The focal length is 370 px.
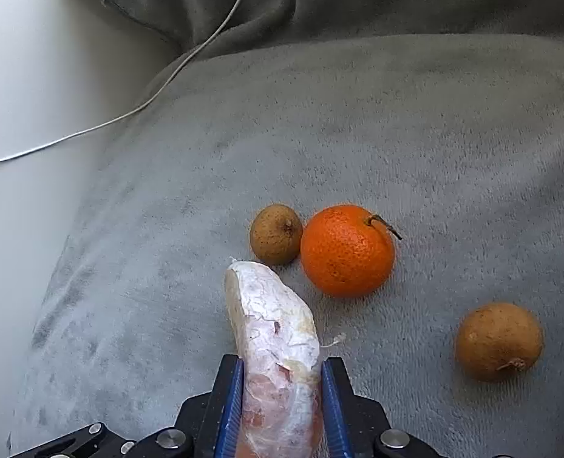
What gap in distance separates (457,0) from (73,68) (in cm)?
34.2

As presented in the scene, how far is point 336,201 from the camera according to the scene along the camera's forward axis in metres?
0.176

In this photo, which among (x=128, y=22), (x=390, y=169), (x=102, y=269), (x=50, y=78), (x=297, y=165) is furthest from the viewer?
(x=128, y=22)

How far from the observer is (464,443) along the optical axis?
10.2 cm

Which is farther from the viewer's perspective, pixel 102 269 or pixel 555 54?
pixel 102 269

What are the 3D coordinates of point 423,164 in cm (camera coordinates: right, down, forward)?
(6.3, -3.0, 15.7)

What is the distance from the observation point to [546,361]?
0.098m

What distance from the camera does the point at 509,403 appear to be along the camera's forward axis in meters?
0.100

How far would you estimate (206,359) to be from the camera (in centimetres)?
17.9

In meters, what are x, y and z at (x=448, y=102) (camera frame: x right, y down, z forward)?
(0.080, -0.063, 0.163)

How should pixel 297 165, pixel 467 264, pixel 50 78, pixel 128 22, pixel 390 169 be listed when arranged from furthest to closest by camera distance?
1. pixel 128 22
2. pixel 50 78
3. pixel 297 165
4. pixel 390 169
5. pixel 467 264

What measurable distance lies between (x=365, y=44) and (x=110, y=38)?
0.906 ft

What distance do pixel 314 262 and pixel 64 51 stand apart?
1.126ft

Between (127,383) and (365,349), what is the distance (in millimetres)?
149

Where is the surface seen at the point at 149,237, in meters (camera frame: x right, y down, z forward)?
(-0.093, 0.005, 0.251)

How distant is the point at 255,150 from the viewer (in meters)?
0.221

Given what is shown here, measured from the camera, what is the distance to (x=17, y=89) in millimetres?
275

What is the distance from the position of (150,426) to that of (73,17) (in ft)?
1.239

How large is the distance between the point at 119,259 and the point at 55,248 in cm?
13.6

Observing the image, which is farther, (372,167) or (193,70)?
(193,70)

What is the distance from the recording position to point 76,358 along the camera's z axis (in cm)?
24.2

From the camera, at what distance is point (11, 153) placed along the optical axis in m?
0.286

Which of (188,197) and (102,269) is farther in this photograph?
(102,269)
